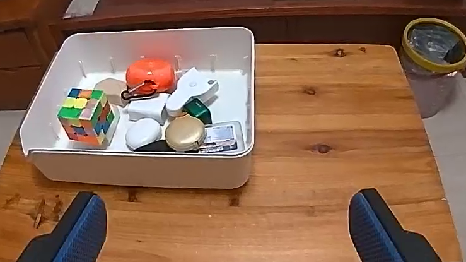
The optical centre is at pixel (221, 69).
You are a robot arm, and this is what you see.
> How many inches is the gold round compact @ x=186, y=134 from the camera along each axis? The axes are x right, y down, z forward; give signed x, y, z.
-2.1, 2.1, 19.4
